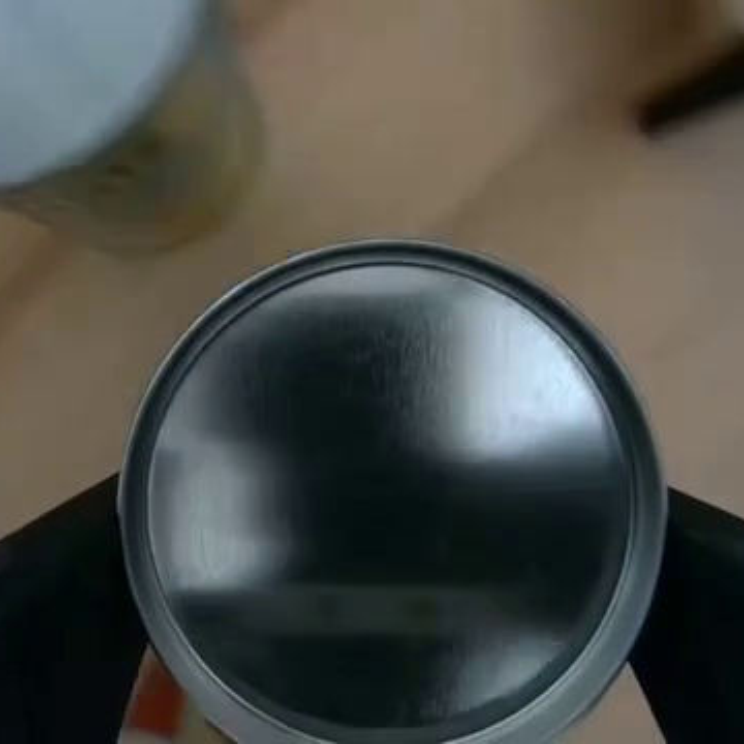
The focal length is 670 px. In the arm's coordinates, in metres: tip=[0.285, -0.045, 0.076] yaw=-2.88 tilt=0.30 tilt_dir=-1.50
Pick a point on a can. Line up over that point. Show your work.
Can: pixel (395, 492)
Where the gripper would land: (387, 495)
Offset right in the image ≈ -0.004 m
Offset up in the image ≈ 0.008 m
Image right, in the arm's axes = (cos(yaw), sin(yaw)) = (cos(-2.88), sin(-2.88)) = (-0.966, -0.259)
Image up, in the arm's axes = (-sin(yaw), cos(yaw)) = (0.259, -0.966)
Move = offset right * image right + offset up * image up = -0.004 * (-0.966, -0.259) + 0.008 * (0.259, -0.966) = (0.006, -0.007) m
Goal = tip + move = (0.285, -0.045) + (0.006, -0.007) = (0.291, -0.052) m
Length of the move = sqrt(0.006^2 + (-0.007)^2) = 0.009 m
Lined up to begin with (within 0.02 m)? 0.009 < 0.02, so yes
